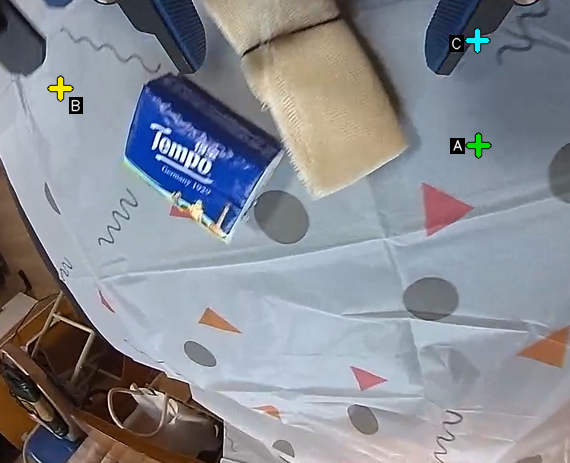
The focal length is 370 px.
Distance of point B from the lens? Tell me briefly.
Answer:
Roughly 20.8 cm from the viewpoint.
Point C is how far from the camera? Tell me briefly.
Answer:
11.8 cm from the camera.
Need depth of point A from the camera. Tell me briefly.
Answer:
Close to 14.1 cm.
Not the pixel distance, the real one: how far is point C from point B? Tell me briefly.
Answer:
Roughly 25.5 cm.
